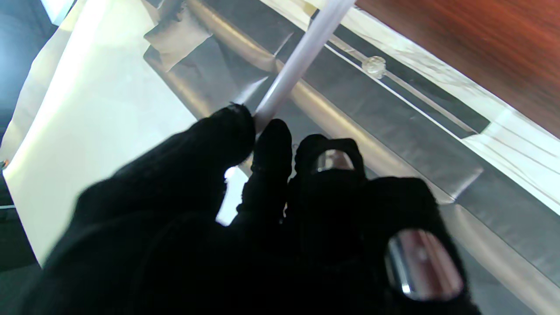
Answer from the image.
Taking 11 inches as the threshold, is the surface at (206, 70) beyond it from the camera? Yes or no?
Yes.
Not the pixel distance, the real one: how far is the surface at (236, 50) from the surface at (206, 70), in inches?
3.4 inches.
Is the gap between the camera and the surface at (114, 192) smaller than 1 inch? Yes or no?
No.
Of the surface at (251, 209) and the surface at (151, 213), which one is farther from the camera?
The surface at (251, 209).
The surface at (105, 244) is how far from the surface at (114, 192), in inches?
0.6 inches.
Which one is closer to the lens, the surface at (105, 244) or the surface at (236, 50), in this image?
The surface at (105, 244).
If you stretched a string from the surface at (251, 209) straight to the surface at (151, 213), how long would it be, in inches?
2.4 inches.
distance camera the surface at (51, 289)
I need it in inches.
1.8 inches.
